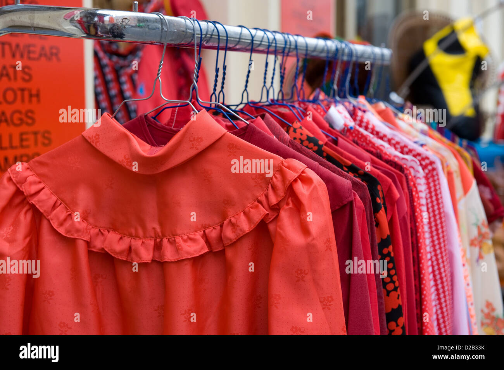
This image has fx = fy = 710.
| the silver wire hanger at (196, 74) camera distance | 111.7cm |
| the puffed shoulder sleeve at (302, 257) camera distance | 101.7cm |
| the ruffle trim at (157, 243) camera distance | 108.4cm |
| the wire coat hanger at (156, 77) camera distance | 106.3cm |
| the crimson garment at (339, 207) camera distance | 107.3cm |
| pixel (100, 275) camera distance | 111.7cm |
